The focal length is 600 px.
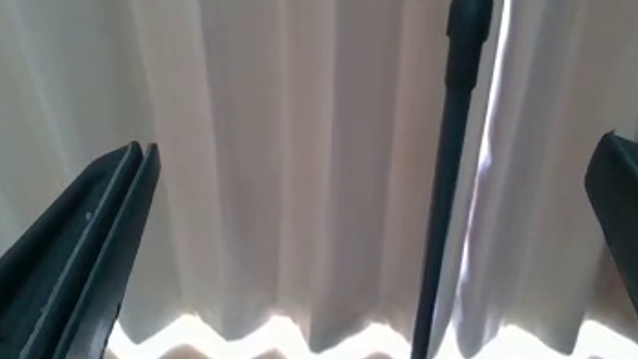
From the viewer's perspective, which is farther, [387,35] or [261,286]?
[261,286]

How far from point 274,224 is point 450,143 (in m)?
0.531

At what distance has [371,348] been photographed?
3.598 feet

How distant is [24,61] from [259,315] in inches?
22.96

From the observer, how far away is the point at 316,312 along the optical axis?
104.3 centimetres

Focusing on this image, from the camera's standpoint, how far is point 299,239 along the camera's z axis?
953mm

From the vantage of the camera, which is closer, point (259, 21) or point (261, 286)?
point (259, 21)

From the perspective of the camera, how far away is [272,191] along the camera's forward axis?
2.954ft

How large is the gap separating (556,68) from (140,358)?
896mm

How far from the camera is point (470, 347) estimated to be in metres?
1.033

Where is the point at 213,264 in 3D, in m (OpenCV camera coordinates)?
(-0.175, 0.142, 0.993)

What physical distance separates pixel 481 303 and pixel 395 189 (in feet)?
0.862

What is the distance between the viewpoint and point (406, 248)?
93.6 centimetres

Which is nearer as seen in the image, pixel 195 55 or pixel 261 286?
pixel 195 55

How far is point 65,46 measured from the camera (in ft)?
2.480

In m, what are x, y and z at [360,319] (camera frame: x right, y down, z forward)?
(0.075, 0.252, 1.063)

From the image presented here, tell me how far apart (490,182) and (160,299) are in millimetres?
626

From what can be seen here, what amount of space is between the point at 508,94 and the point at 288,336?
0.625 m

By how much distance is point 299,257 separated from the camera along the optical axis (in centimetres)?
98.0

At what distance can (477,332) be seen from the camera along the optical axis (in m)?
1.012

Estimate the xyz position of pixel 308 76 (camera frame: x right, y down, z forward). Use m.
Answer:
(-0.012, -0.134, 0.764)
